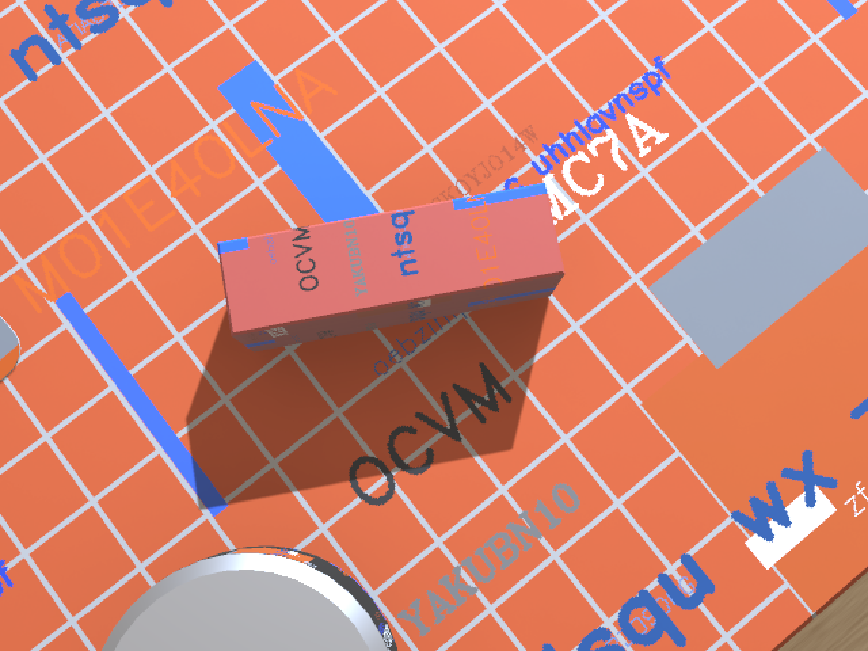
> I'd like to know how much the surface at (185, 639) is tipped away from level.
about 0°
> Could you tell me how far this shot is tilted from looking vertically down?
about 9°
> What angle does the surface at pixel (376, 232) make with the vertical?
about 90°
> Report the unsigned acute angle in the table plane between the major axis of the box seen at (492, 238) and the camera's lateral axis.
about 11°
